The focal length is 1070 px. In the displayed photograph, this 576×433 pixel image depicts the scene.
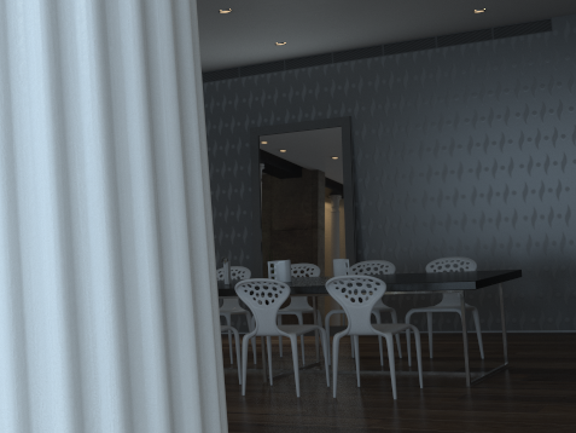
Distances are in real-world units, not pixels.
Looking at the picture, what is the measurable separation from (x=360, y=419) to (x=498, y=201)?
4.73m

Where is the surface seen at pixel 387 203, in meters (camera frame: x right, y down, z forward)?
(1.02, -0.13, 11.28)

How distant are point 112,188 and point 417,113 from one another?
10.8m

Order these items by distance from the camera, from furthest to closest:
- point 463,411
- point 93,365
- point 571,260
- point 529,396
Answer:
point 571,260
point 529,396
point 463,411
point 93,365

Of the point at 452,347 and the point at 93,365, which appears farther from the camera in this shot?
the point at 452,347

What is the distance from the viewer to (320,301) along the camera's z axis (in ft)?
37.5

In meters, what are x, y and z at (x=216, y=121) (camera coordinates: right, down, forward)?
(-0.81, -1.08, 12.17)

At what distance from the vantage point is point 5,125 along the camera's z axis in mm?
433

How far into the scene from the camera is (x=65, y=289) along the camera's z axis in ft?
1.43

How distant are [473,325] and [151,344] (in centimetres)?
1067

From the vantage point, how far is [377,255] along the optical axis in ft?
37.2

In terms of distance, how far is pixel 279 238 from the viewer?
461 inches

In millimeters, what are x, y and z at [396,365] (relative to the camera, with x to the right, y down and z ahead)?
(868, 1202, 8790)

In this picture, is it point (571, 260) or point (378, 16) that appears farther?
point (571, 260)

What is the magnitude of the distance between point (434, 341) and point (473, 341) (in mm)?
383

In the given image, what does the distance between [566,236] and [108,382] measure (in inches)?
410

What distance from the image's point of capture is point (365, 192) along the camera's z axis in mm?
11383

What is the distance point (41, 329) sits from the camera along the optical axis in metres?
0.44

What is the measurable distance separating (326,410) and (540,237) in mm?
4426

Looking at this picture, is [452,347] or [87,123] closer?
[87,123]

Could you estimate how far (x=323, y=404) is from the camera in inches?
280

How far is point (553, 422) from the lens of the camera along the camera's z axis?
20.2ft

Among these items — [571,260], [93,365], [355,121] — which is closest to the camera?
[93,365]
